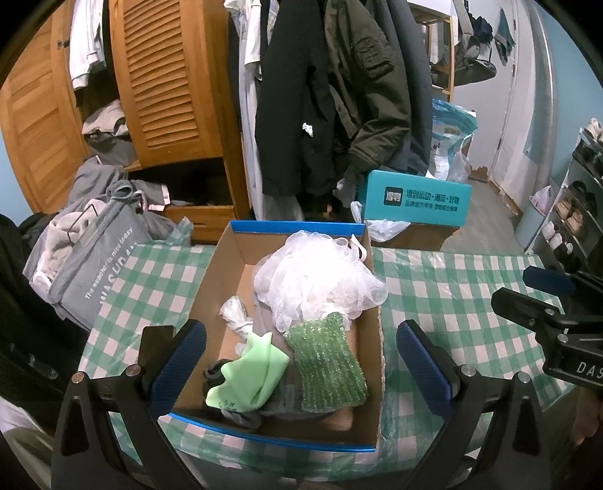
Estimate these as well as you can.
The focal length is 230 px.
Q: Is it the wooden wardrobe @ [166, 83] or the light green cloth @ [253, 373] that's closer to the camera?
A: the light green cloth
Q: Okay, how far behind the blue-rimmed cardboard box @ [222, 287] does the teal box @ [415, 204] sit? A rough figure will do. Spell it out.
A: twenty-two centimetres
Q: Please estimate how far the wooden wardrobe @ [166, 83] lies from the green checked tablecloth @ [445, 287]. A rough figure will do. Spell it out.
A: ninety-three centimetres
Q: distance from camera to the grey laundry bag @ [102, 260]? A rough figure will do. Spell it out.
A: forty centimetres
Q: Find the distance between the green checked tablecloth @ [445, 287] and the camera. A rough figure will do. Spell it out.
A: thirty-nine centimetres
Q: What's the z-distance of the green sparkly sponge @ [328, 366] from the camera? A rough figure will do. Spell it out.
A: twenty-two centimetres
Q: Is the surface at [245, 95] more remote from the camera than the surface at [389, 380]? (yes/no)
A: yes
